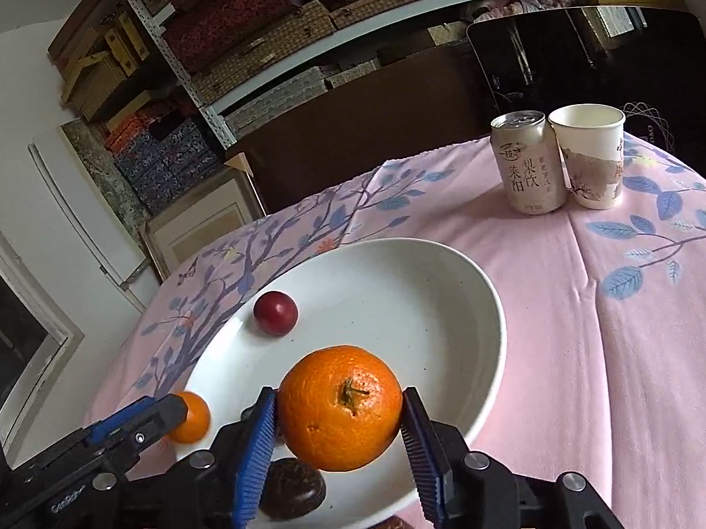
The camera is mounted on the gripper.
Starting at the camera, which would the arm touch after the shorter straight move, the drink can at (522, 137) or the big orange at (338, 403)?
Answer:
the big orange
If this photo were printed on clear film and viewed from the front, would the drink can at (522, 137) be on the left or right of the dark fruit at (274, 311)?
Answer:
right
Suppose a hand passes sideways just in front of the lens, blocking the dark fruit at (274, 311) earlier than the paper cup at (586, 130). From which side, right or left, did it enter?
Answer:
left
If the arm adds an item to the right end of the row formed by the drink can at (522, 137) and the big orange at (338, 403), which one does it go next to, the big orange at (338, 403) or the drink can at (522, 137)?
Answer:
the drink can
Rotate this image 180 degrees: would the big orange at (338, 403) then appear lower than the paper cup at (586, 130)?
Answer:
no
